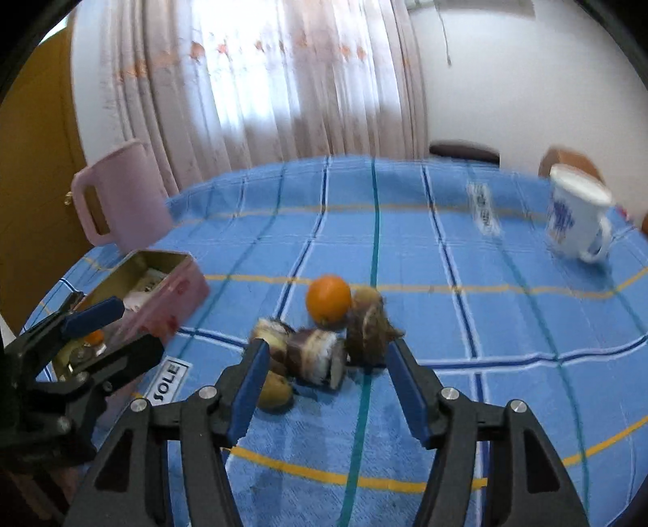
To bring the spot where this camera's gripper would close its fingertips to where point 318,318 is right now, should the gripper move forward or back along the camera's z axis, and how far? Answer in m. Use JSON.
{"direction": "forward", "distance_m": 0.055}

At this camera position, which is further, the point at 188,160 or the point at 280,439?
the point at 188,160

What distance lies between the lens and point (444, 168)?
31.6 centimetres

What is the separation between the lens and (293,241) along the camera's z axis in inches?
12.03

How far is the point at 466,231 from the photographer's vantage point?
0.895 ft

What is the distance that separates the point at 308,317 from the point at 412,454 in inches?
5.19

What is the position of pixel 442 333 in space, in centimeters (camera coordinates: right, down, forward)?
(8.6, 4.0, 16.8)

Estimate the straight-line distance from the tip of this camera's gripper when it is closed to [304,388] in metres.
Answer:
0.046

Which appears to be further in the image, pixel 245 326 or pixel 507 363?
pixel 245 326

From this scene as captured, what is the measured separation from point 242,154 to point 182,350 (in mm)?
1147

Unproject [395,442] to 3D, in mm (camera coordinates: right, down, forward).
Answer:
(39, 92, 114)

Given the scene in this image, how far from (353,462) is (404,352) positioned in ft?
0.240

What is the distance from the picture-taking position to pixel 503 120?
1.435m

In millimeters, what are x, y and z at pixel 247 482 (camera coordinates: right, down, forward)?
(-46, 117, 102)

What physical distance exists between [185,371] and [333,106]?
5.128 feet

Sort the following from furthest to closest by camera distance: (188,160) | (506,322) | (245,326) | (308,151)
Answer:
1. (308,151)
2. (188,160)
3. (245,326)
4. (506,322)

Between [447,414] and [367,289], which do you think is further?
[367,289]

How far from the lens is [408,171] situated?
1.070 ft

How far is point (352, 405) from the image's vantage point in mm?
139

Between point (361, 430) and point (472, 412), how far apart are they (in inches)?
3.26

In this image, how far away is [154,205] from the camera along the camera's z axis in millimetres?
394

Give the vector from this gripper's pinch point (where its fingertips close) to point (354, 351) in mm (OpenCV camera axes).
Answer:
(16, 7, 17)

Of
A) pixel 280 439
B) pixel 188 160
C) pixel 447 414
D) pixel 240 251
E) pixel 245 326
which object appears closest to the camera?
pixel 447 414

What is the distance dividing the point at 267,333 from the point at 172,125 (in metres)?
1.102

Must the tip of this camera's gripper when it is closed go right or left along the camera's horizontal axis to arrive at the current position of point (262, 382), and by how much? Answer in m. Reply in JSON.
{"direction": "left", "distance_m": 0.029}

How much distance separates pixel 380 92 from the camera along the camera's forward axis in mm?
1515

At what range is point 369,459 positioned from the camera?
0.109m
